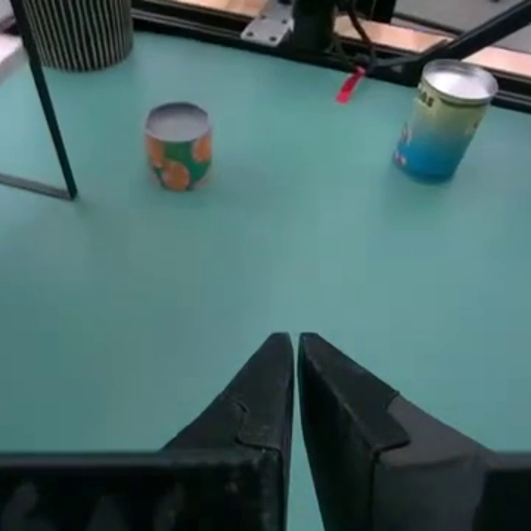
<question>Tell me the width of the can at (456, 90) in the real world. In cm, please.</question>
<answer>6.3 cm</answer>
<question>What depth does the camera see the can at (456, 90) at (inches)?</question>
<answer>16.7 in</answer>
